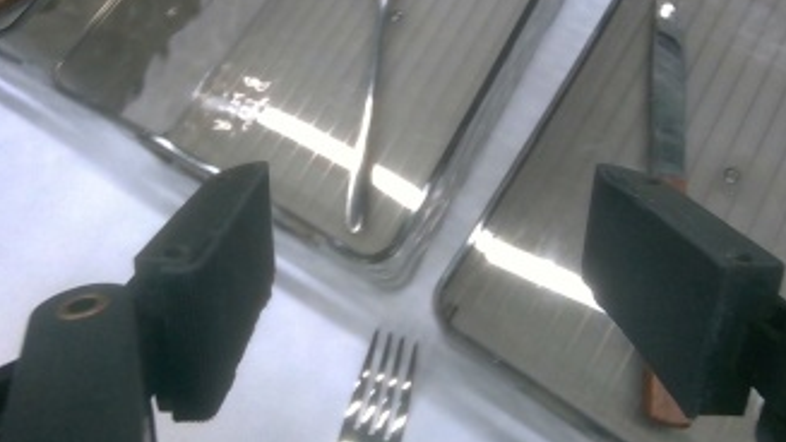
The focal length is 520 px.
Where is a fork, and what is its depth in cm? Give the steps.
Pixel: (380, 399)
Edges: (356, 389), (409, 402)
Span in the image = sqrt((409 - 356)^2 + (402 - 389)^2) = 55 px
Physical span: about 2.3 cm
Distance from the camera = focal length * physical span / span in the image = 520 * 2.3 / 55 = 21.7 cm
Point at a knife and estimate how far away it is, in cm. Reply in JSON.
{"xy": [674, 118], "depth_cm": 24.4}
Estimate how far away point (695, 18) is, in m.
0.265
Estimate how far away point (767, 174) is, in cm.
23.1
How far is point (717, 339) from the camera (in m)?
0.068
